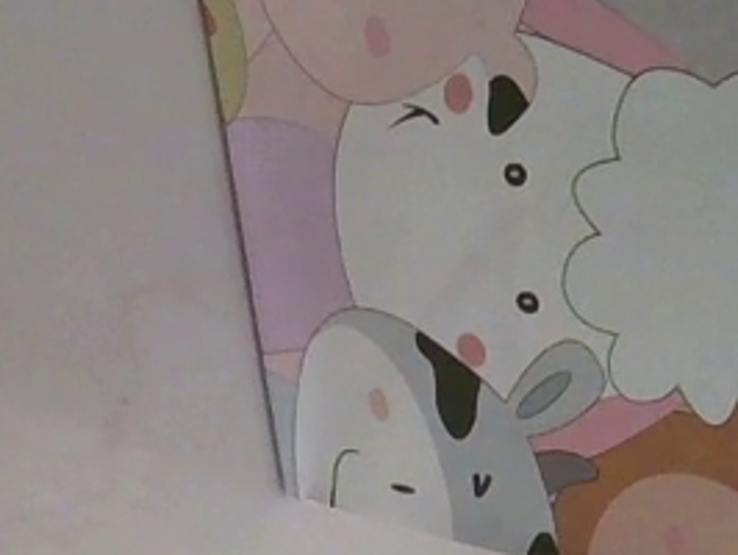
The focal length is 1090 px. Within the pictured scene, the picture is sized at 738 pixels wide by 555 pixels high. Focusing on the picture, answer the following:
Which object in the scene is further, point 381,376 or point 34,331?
point 381,376

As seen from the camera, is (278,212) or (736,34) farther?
(278,212)

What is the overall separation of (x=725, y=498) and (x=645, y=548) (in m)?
0.016

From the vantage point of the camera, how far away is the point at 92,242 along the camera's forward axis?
6.78 inches

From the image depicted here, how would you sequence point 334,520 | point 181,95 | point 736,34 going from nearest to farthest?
1. point 736,34
2. point 181,95
3. point 334,520

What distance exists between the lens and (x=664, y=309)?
0.492 ft

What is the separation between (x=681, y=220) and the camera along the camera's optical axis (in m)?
0.145

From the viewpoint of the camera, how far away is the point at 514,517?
178 mm

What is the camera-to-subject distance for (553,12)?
0.148 meters

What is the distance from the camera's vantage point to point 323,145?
0.181 m

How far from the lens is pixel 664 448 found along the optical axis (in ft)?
0.513

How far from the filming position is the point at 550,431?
16.9 cm

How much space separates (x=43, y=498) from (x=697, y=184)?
105 millimetres

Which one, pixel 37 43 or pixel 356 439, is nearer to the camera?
pixel 37 43

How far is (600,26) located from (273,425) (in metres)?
0.097

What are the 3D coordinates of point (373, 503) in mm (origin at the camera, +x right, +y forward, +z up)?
(1, 197, -41)

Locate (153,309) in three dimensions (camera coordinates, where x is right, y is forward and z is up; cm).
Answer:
(-3.6, 18.3, -0.5)

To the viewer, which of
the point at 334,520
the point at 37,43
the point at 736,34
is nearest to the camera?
the point at 736,34

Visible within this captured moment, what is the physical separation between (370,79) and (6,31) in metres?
0.055

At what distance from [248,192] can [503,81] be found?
0.055m

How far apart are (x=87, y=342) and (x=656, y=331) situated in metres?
0.085

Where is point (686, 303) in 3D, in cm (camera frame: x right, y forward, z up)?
(4.0, 14.8, -0.4)

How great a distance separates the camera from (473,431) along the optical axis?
0.178m
